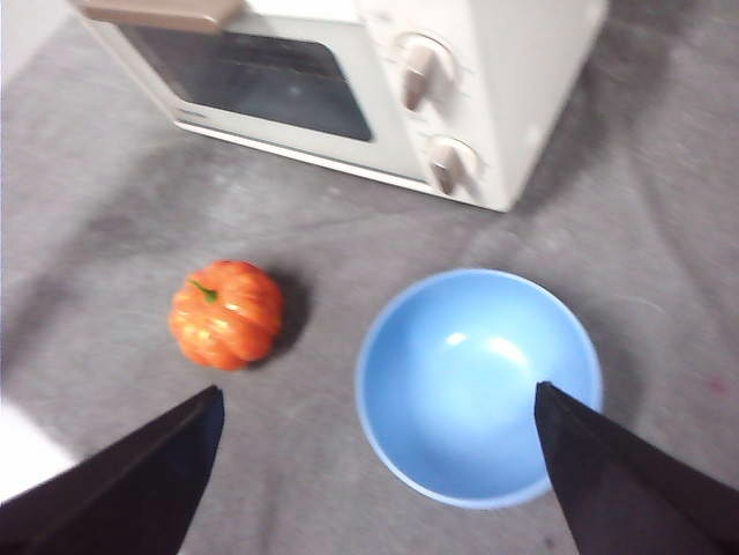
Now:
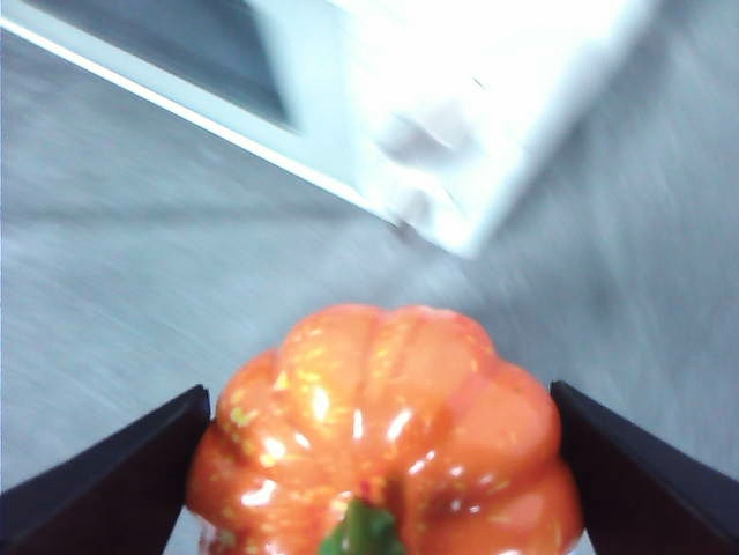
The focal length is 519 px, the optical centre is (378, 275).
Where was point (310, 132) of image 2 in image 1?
[379, 136]
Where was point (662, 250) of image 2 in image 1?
[684, 193]
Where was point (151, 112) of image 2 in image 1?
[299, 172]
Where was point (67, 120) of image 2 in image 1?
[250, 186]
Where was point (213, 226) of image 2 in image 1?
[336, 231]
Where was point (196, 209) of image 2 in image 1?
[326, 223]
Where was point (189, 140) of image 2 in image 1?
[322, 183]
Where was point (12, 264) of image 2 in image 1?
hidden
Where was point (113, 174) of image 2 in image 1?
[276, 211]
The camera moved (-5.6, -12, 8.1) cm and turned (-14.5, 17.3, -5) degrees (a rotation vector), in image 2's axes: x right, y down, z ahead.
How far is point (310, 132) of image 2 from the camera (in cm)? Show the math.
In image 1: (379, 136)
Lens distortion: small
Without the rotation = (379, 136) rotated by (14.5, -17.3, 5) degrees = (228, -37)
Parallax in y = -37 - 132 = -169 px
Pixels from centre = -37 - 275 = -312 px
Depth = (focal length × move down - pixels from centre × move ahead) / parallax = (519 × (-12) - (-312) × 8.1) / (-169) = (-6228 - (-2527.2)) / (-169) = -3700.8 / (-169) = 21.9 cm
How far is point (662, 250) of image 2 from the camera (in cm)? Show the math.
In image 1: (684, 193)
Lens distortion: small
Without the rotation = (684, 193) rotated by (14.5, -17.3, 5) degrees = (523, 88)
Parallax in y = 88 - 250 = -162 px
Pixels from centre = 88 - 275 = -187 px
Depth = (focal length × move down - pixels from centre × move ahead) / parallax = (519 × (-12) - (-187) × 8.1) / (-162) = (-6228 - (-1514.7)) / (-162) = -4713.3 / (-162) = 29.1 cm
